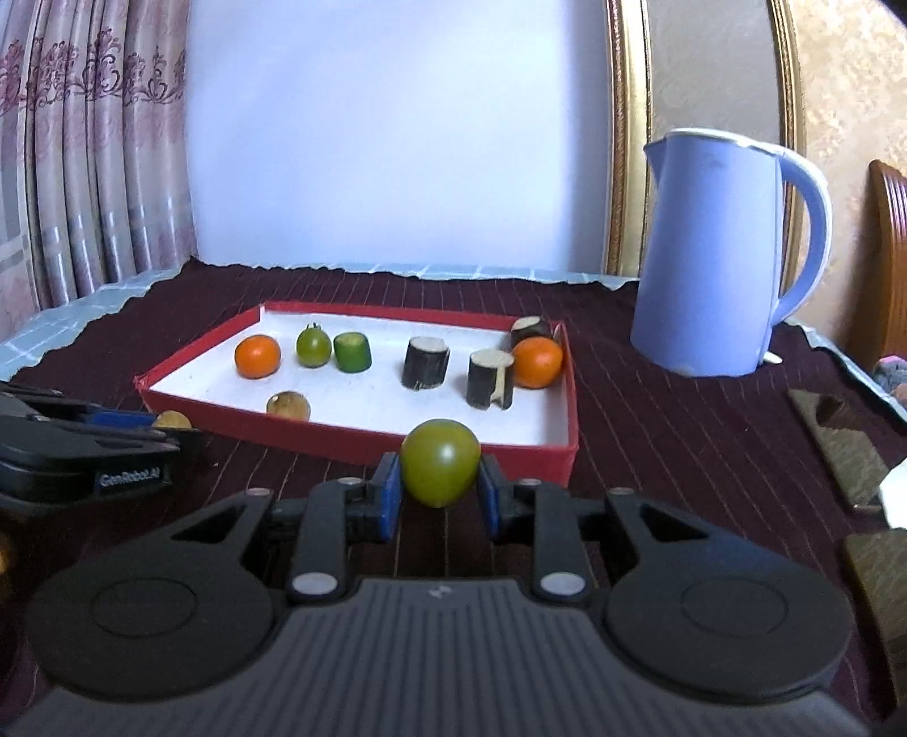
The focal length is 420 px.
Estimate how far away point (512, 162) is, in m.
0.822
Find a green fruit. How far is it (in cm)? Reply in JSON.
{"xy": [439, 456], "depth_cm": 13.3}
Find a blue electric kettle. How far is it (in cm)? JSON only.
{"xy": [710, 305], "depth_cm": 32.1}
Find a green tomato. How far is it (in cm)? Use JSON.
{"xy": [313, 344], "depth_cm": 35.5}
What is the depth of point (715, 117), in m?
0.558
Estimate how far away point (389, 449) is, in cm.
23.2
